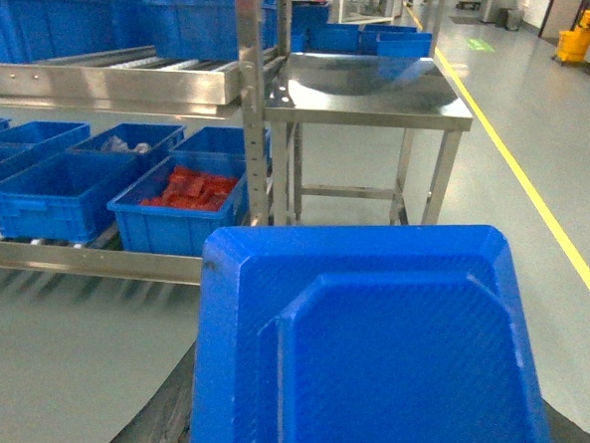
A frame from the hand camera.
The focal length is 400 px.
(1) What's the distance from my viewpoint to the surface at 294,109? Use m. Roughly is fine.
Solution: 1.09 metres
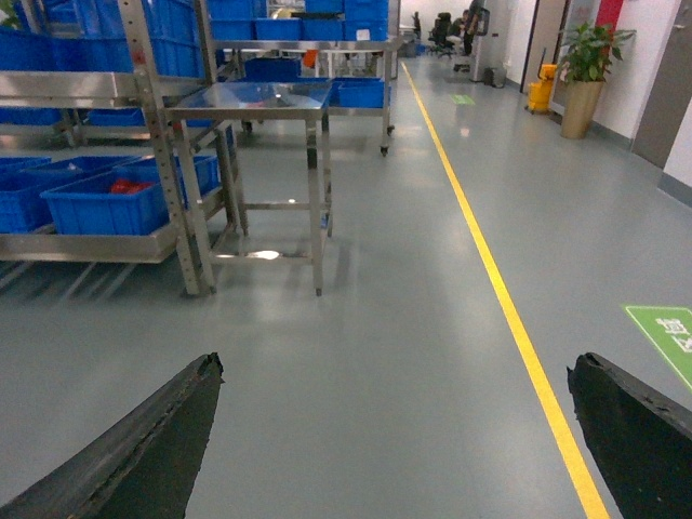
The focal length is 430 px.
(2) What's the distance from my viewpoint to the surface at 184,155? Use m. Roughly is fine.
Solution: 1.59 metres
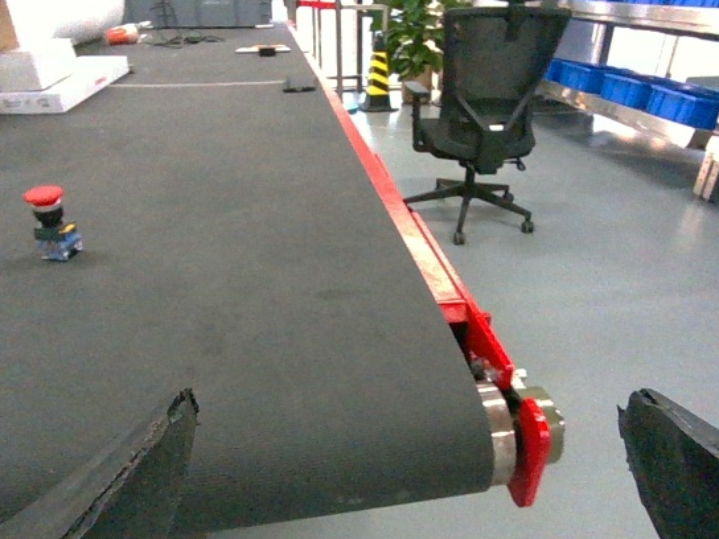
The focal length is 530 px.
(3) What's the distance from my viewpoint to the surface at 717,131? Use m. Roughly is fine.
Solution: 2.76 metres
